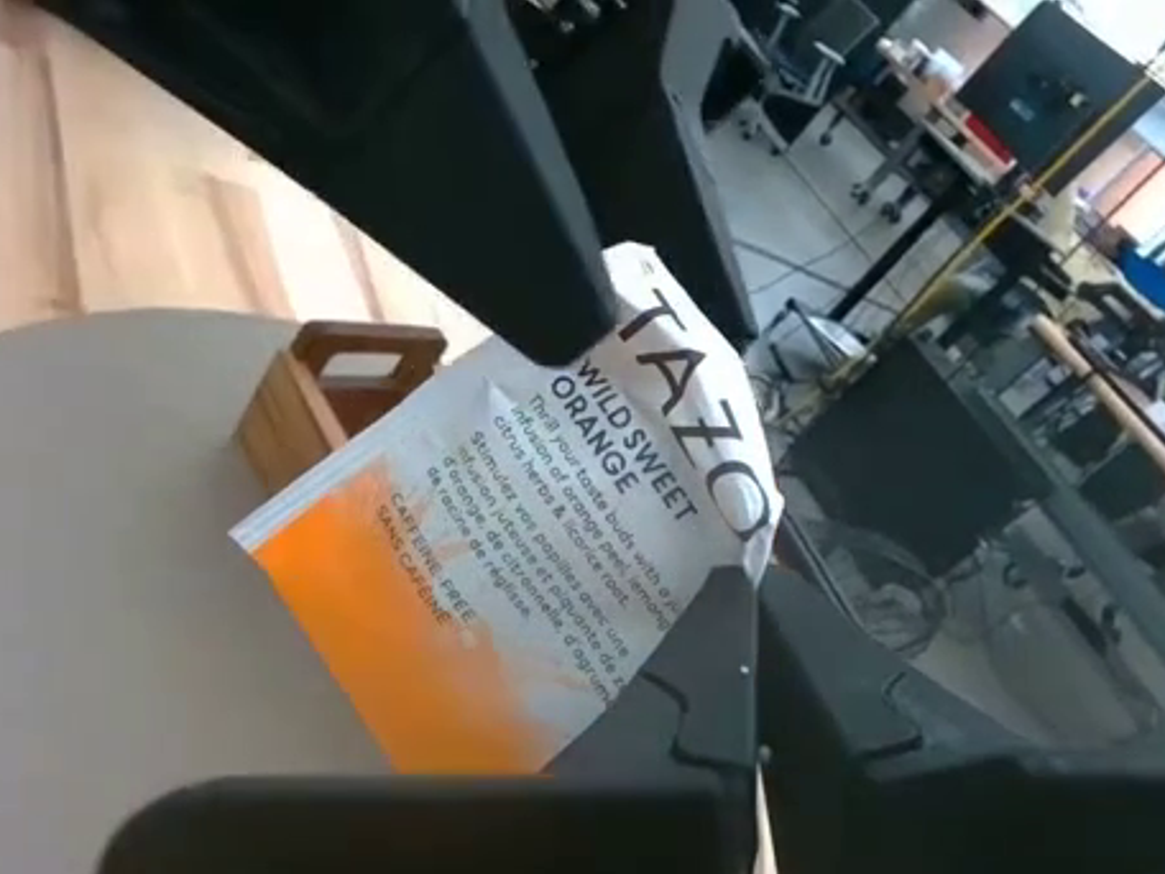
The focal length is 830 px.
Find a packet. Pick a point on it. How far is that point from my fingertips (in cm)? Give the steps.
Where the fingertips would meet: pixel (752, 602), depth ≈ 10.9 cm
Packet: pixel (491, 548), depth ≈ 11.8 cm
Forward = object depth - fingertip depth = 11.8 - 10.9 = 0.9 cm
Right of the fingertips ≈ -3.6 cm
Down from the fingertips ≈ -0.6 cm
Straight-line distance = sqrt(forward^2 + right^2 + down^2) = sqrt(0.9^2 + (-3.6)^2 + (-0.6)^2) = 3.8 cm
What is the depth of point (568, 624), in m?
0.116
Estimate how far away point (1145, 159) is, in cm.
371.9
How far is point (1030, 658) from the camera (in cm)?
276.8
